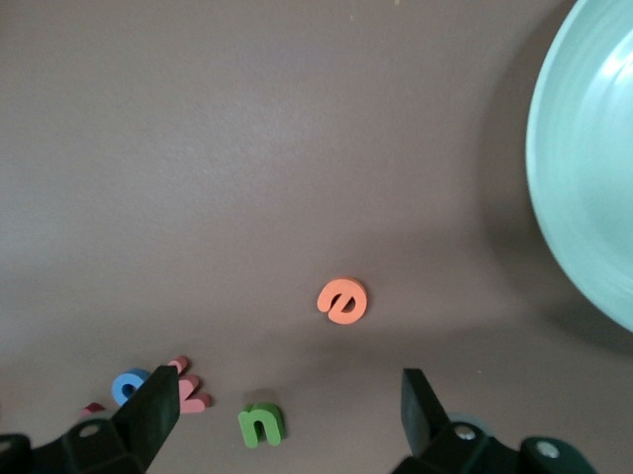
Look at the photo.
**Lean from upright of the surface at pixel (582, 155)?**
about 81°

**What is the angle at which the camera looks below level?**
about 78°

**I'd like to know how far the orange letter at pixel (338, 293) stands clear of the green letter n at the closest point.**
about 65 millimetres

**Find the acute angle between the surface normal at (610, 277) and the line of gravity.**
about 31°

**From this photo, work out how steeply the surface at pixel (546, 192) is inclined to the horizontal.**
about 50°

